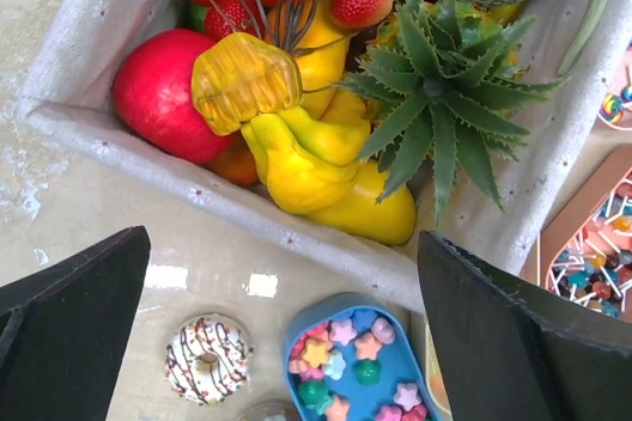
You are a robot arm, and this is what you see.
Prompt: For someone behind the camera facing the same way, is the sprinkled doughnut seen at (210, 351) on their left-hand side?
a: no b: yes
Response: b

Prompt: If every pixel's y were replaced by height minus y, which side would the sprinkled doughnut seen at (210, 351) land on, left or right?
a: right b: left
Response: b

